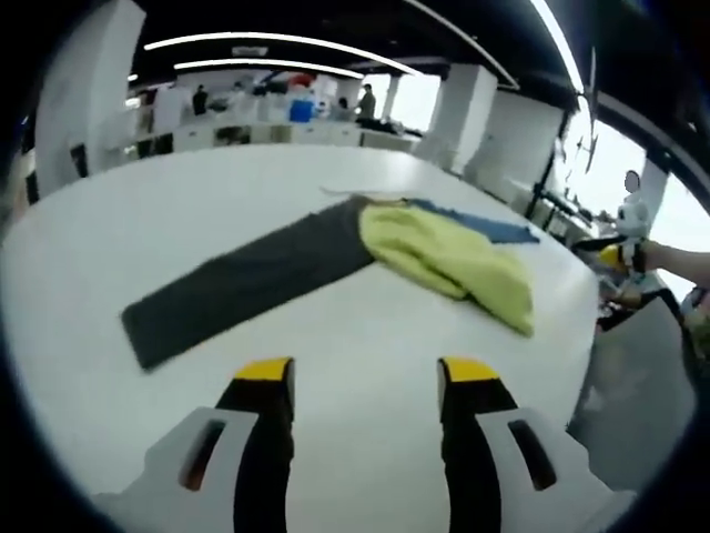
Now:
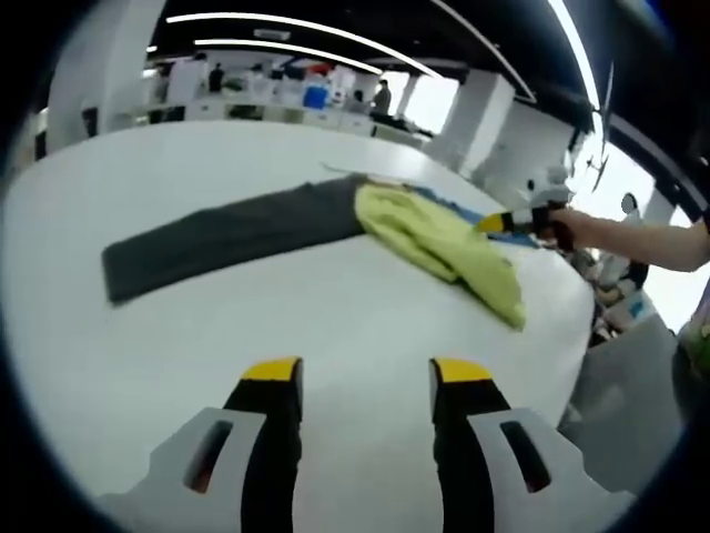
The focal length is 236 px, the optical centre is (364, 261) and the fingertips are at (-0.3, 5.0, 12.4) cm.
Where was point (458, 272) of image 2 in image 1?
[467, 288]
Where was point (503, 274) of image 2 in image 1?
[510, 282]
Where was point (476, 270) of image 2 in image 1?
[484, 283]
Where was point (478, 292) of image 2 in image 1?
[487, 305]
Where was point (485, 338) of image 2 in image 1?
[495, 349]
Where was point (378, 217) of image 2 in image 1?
[385, 241]
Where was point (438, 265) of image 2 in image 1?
[447, 284]
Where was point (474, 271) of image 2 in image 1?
[482, 284]
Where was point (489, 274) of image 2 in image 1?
[497, 285]
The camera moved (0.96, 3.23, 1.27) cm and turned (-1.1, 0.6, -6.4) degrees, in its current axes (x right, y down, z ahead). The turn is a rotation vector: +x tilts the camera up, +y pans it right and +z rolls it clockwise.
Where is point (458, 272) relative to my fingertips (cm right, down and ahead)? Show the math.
Match in image 1: (467, 288)
Lens distortion: too large to triangulate
Estimated depth ≈ 27.8 cm
Right of the camera ≈ 11.7 cm
Down from the camera ≈ 1.3 cm
Offset = (right, down, depth) - fingertips = (11.7, 1.3, 27.8) - (-0.3, 5.0, 12.4) = (12.0, -3.7, 15.4) cm
Between the fingers? no
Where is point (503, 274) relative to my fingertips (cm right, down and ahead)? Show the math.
Match in image 1: (510, 282)
Lens distortion: too large to triangulate
Estimated depth ≈ 26.1 cm
Right of the camera ≈ 17.5 cm
Down from the camera ≈ 1.6 cm
Offset = (right, down, depth) - fingertips = (17.5, 1.6, 26.1) - (-0.3, 5.0, 12.4) = (17.8, -3.4, 13.7) cm
Between the fingers? no
